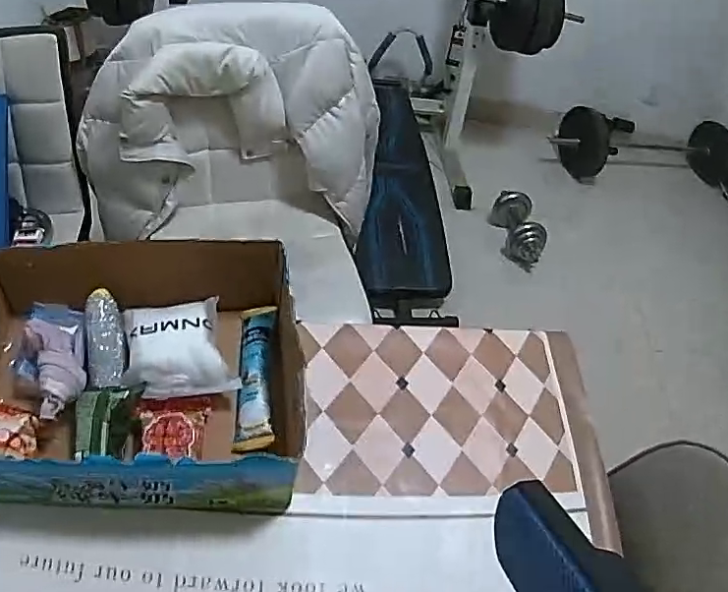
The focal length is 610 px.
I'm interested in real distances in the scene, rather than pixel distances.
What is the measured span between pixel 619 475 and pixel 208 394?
462 millimetres

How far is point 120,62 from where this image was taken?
3.210 feet

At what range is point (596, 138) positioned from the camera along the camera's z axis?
211.0 cm

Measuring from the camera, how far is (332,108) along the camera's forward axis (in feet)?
3.70

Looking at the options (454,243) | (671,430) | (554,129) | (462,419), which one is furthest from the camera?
(554,129)

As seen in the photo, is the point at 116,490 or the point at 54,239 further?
the point at 54,239

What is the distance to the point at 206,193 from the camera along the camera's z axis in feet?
3.93

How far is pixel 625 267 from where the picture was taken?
77.13 inches

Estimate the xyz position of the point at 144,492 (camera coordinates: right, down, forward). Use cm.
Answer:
(-18.5, 17.1, 47.9)

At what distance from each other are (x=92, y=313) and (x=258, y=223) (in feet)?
2.18

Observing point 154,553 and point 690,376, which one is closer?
point 154,553

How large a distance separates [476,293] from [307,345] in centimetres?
115.0

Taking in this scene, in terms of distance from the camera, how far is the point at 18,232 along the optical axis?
107.6 centimetres

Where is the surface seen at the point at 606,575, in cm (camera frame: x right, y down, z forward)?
(4.1, 4.3, 8.4)

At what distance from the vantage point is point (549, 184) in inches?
86.82

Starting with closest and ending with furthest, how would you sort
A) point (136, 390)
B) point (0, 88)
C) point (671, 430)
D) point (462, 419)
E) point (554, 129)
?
point (136, 390)
point (462, 419)
point (0, 88)
point (671, 430)
point (554, 129)

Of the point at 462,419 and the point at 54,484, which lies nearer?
the point at 54,484

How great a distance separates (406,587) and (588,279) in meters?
1.57

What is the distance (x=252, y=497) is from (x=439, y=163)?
178.4 centimetres

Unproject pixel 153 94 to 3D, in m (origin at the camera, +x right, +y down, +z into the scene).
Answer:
(-0.368, -0.367, 1.001)

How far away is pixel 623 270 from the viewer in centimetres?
194.9

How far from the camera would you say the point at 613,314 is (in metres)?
1.80

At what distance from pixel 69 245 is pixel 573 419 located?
23.32 inches
